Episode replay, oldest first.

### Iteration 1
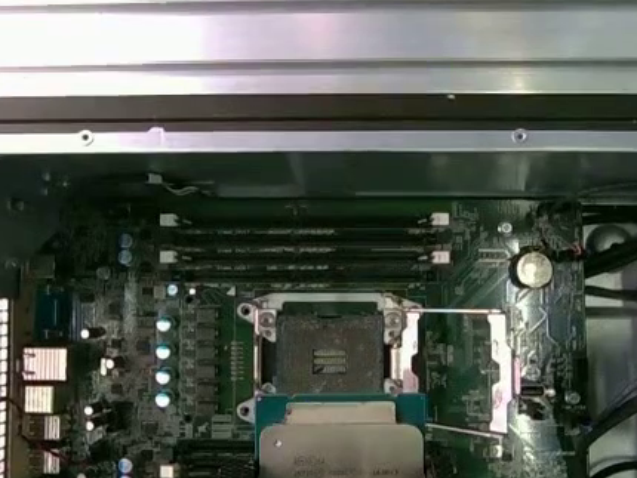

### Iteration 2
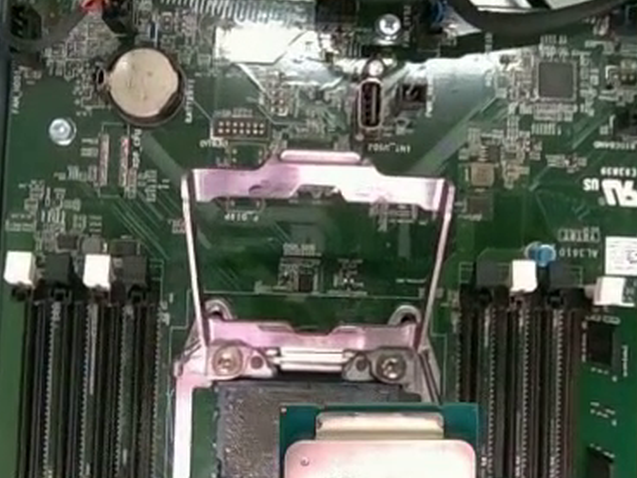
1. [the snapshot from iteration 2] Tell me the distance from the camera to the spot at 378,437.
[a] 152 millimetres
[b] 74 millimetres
a
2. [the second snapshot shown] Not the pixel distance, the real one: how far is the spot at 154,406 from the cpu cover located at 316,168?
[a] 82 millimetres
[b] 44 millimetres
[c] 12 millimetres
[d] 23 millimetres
a
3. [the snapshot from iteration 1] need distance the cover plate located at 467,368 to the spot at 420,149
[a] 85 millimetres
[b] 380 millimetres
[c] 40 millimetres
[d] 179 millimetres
d
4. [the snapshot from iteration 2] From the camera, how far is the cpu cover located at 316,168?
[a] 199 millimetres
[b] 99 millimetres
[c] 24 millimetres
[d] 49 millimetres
a
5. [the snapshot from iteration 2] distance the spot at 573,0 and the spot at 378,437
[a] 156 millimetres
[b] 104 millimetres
a
